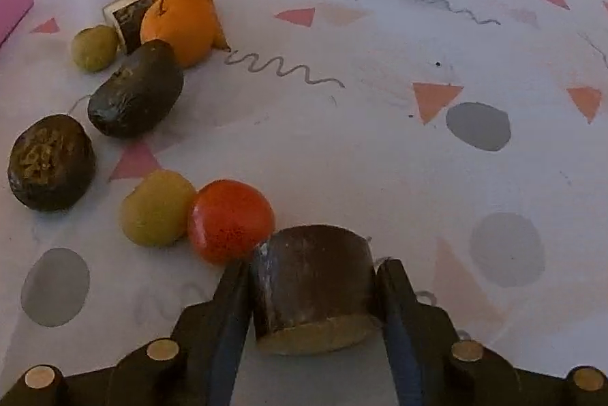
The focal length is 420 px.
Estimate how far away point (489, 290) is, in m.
0.126
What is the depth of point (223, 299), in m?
0.095
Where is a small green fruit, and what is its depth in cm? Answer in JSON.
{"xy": [95, 48], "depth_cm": 19.8}
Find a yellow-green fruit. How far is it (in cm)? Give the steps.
Pixel: (157, 207)
Edges: (147, 247), (165, 169)
Size in pixels = √((165 − 147)² + (247 − 169)²) = 80 px
True size ≈ 2.7 cm
Distance from the camera = focal length × true size ÷ size in pixels = 420 × 2.7 ÷ 80 = 14.2 cm
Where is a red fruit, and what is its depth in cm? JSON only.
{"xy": [230, 220], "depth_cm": 12.5}
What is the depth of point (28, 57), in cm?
22.1
